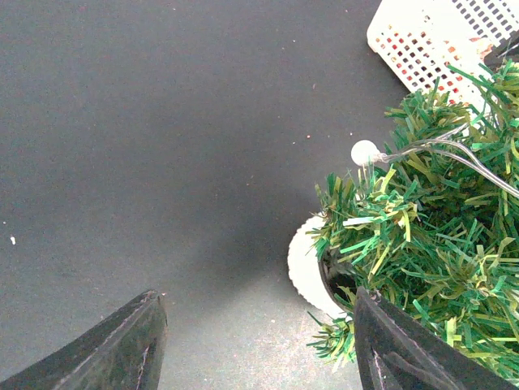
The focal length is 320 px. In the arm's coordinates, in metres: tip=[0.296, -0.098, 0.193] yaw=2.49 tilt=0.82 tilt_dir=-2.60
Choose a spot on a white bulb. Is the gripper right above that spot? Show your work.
White bulb: at (365, 150)
Where the gripper would land: (182, 299)
Gap right in the image: about 0.085 m
Gap up in the image: about 0.088 m
Image right, in the arm's axes = (cos(yaw), sin(yaw)) = (cos(2.49), sin(2.49)) = (-0.795, 0.606)
Image up, in the arm's axes = (-sin(yaw), cos(yaw)) = (-0.606, -0.795)
Move = gap right * image right + gap up * image up = 0.085 * (-0.795, 0.606) + 0.088 * (-0.606, -0.795) = (-0.121, -0.018) m
Target = tip + move = (0.296, -0.098) + (-0.121, -0.018) = (0.175, -0.116) m
Distance to move = sqrt((-0.121)^2 + (-0.018)^2) = 0.122 m
Lined up (within 0.02 m)? 0.122 >= 0.02, so no
